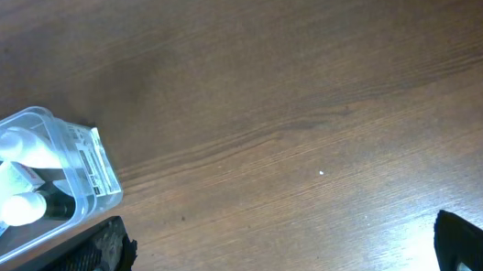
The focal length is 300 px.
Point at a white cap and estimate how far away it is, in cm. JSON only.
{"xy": [24, 208], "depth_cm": 28.4}
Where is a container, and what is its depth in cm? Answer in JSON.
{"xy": [86, 172], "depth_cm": 33.4}
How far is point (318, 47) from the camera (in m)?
0.41
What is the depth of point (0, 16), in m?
0.43
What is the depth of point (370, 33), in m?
0.40
